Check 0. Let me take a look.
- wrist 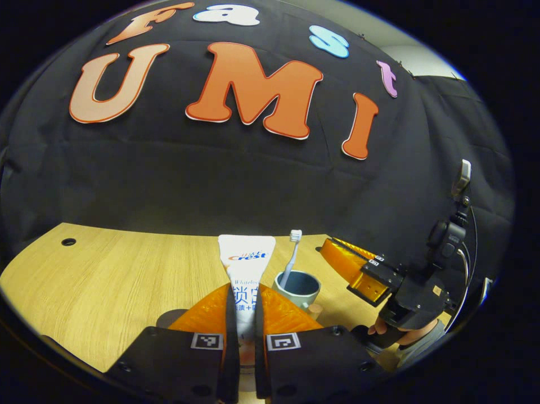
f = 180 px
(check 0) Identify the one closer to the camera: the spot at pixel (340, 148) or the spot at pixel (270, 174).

the spot at pixel (270, 174)

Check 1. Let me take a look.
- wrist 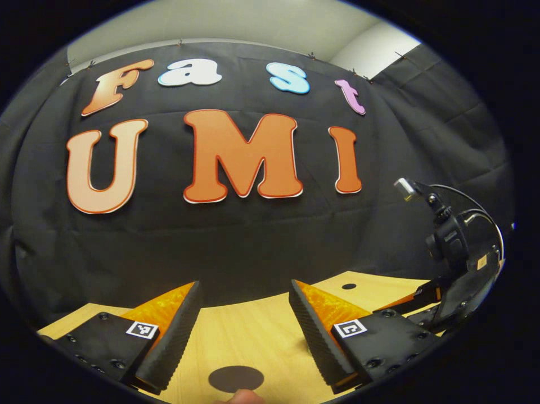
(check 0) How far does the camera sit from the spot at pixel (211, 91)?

roughly 39.0 centimetres

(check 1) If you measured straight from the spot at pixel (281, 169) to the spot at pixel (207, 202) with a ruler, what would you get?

roughly 26.5 centimetres

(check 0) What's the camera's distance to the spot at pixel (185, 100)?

roughly 37.6 centimetres

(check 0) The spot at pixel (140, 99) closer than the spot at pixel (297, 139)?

yes

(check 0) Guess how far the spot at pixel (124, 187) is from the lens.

roughly 40.0 centimetres

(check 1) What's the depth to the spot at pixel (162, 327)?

roughly 5.7 centimetres

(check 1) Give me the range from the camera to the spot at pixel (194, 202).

roughly 44.1 centimetres

